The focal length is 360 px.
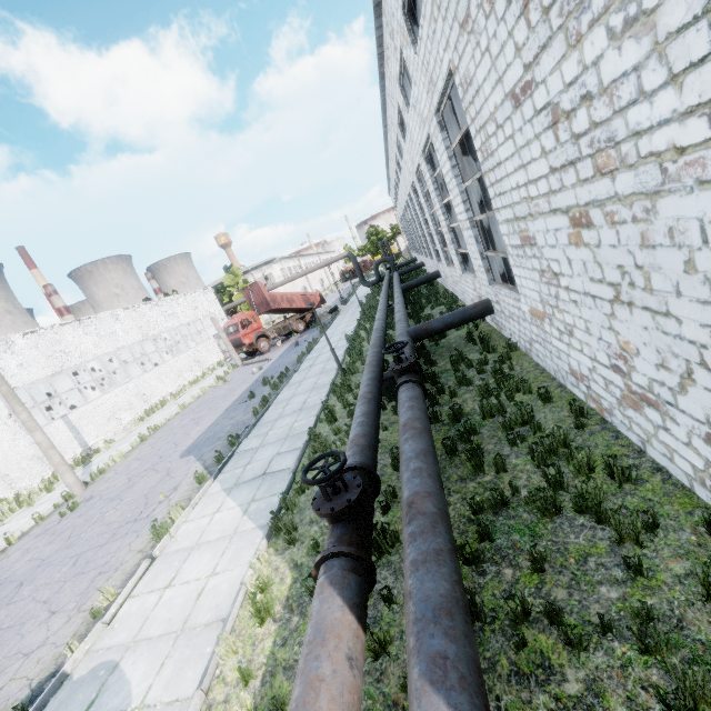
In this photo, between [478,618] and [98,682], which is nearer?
[478,618]

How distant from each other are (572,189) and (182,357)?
3355 centimetres

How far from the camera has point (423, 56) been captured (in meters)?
8.82

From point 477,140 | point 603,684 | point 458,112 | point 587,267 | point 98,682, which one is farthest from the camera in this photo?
point 458,112

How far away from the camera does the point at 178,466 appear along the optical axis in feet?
42.9

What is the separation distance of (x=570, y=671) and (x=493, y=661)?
27.2 inches

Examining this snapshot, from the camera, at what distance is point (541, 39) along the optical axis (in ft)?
13.1

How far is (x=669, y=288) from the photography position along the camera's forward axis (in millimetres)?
3494

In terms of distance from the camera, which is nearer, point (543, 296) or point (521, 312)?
point (543, 296)

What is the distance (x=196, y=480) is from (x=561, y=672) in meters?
9.87

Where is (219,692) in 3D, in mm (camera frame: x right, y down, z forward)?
(-1721, 4264, 4496)

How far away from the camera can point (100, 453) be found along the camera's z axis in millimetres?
20156

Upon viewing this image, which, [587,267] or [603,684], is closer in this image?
[603,684]

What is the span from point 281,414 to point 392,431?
6066 mm

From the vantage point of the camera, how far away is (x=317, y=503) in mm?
4703

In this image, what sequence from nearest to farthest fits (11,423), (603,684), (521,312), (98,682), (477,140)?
(603,684) < (98,682) < (477,140) < (521,312) < (11,423)

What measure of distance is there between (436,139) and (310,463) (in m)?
10.6

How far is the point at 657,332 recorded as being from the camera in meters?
3.94

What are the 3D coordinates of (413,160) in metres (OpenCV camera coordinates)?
(2.81, -9.38, 17.11)

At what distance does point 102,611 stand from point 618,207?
1059 cm

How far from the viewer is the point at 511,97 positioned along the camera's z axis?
519cm

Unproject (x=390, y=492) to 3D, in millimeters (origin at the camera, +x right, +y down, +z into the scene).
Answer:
(640, 2509, 6500)

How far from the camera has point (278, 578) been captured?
5.89 meters
